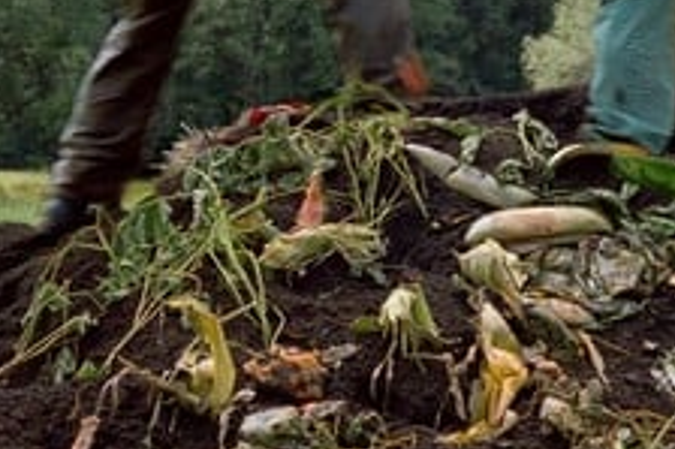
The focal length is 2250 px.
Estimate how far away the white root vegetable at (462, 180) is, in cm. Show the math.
Endpoints: (404, 146), (530, 204)
True size ≈ 34.3 cm
Size in pixels = √((530 − 404)² + (204 − 146)²) = 139 px
Depth = focal length × true size ÷ size in pixels = 2250 × 34.3 ÷ 139 = 555.2 cm
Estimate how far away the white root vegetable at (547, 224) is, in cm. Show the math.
Endpoints: (463, 237), (610, 222)
True size ≈ 35.1 cm
Size in pixels = √((610 − 463)² + (237 − 222)²) = 148 px
Depth = focal length × true size ÷ size in pixels = 2250 × 35.1 ÷ 148 = 533.6 cm
